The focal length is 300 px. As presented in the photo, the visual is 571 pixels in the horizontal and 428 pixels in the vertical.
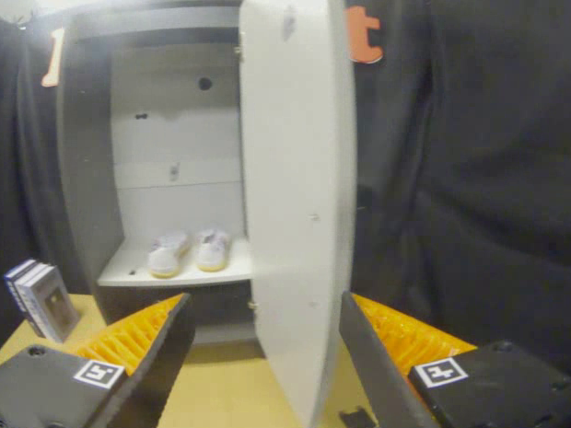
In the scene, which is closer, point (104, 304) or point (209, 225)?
point (104, 304)

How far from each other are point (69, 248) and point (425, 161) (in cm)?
136.0

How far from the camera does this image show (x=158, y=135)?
0.726 meters

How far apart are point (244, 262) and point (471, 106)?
2.803 ft

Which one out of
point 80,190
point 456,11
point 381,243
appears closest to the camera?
point 80,190

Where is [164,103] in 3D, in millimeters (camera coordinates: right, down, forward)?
(-322, -329, 704)

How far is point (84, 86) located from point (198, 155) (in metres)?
0.369

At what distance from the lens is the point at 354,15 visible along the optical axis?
0.822 metres

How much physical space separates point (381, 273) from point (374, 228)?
242 millimetres

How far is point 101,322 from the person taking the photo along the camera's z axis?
0.779 m

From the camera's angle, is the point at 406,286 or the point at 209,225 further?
the point at 406,286

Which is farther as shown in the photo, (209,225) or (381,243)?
(381,243)

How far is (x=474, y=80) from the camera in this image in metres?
0.725

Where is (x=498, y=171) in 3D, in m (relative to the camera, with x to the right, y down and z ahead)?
(0.637, -0.123, 0.730)

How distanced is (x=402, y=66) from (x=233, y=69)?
0.597 metres

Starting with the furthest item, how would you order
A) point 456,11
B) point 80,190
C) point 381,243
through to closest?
point 381,243, point 456,11, point 80,190

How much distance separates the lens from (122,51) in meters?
0.621

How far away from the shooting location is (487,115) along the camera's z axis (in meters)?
0.720

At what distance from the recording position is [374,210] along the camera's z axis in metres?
1.068

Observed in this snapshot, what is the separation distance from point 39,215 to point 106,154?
51.5 centimetres

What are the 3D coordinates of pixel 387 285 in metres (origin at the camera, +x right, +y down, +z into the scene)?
(0.429, 0.357, 1.202)

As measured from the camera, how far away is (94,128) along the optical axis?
0.576 m

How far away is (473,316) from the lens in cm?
84.2
